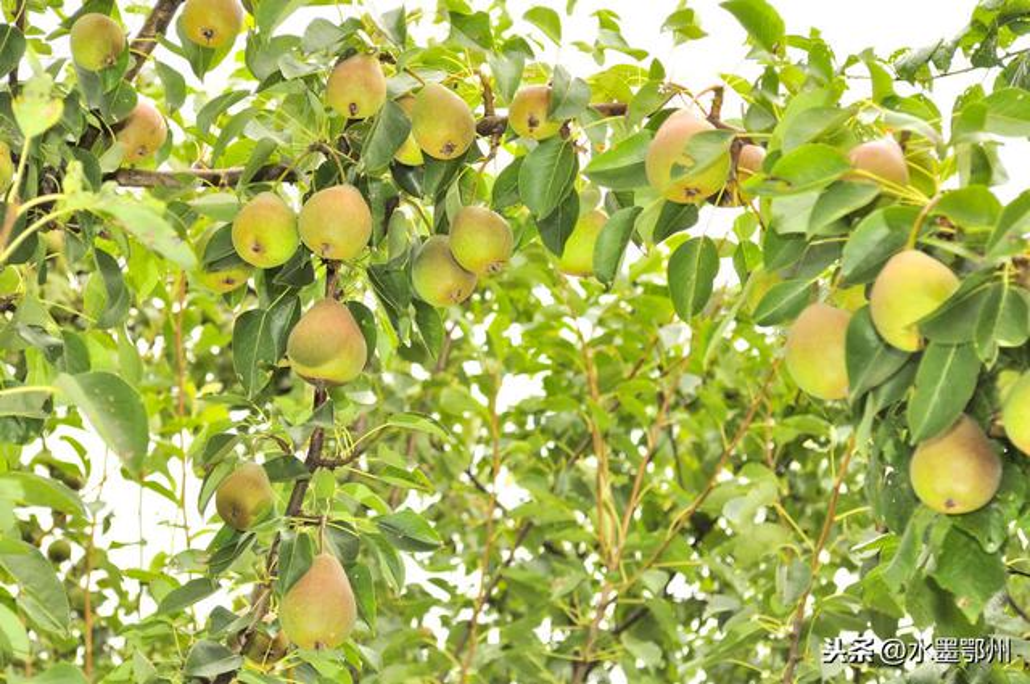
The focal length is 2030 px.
Q: Next, the distance between the cluster of pears seen at (462, 256) and the green leaf seen at (942, 388).
A: Roughly 0.58 m.
Q: I'd like the distance from the camera to pixel (610, 113).
A: Roughly 1.87 m.
Q: From the camera, how far is the green leaf seen at (942, 388)?
A: Roughly 1.43 m.
Q: Between the ripening pear seen at (956, 469) and the green pear seen at (908, 296), what's the distance?
A: Roughly 0.14 m.
Q: depth from camera for the green pear seen at (908, 296)
A: Roughly 1.42 m.
Q: In this image, is the ripening pear seen at (956, 469) over 0.8 m away from the camera? Yes or no?
A: Yes.
